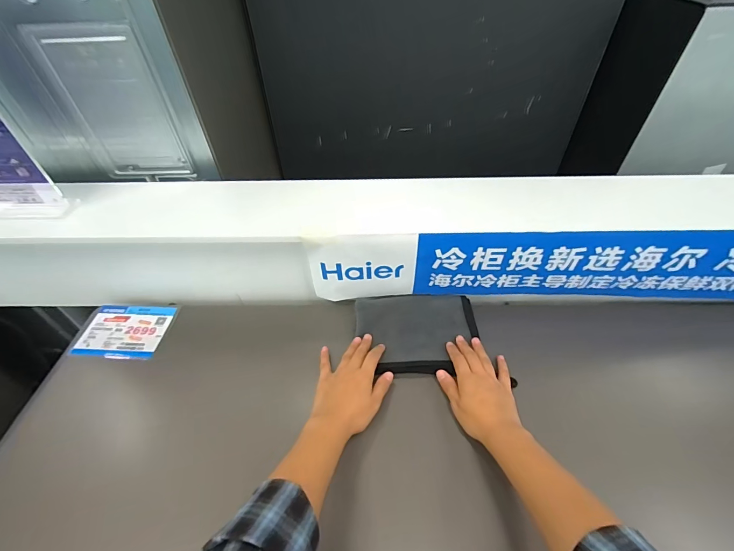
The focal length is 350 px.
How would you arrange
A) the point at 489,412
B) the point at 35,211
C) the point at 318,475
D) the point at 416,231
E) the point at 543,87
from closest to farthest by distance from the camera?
1. the point at 318,475
2. the point at 489,412
3. the point at 416,231
4. the point at 35,211
5. the point at 543,87

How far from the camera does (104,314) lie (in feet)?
2.072

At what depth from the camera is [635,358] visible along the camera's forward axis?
37.51 inches

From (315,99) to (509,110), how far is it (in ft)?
1.623

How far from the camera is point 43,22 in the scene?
49.3 cm

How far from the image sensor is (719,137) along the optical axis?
92.1 centimetres

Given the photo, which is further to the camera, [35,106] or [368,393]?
[35,106]

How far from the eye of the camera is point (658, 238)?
498mm

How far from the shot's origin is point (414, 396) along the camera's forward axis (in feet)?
1.626

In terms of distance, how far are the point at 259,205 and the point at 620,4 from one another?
0.867m

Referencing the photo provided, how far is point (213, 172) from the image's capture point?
663 millimetres

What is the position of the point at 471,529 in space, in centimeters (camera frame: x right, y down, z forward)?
(11.8, 28.5, 39.6)

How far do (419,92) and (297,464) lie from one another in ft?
2.864

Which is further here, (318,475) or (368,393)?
(368,393)

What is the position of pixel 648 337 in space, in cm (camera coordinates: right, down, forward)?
(71.9, 15.8, 90.1)

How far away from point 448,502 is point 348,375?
0.628ft

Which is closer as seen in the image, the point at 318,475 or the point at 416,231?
the point at 318,475

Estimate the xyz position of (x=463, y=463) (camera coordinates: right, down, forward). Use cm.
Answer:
(11.9, 23.1, 43.5)

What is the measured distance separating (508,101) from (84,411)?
1105mm

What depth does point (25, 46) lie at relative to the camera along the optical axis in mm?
518

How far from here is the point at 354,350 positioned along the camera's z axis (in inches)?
21.04

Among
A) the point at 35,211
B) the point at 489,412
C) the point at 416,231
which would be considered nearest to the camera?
the point at 489,412

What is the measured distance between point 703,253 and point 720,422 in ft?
1.986
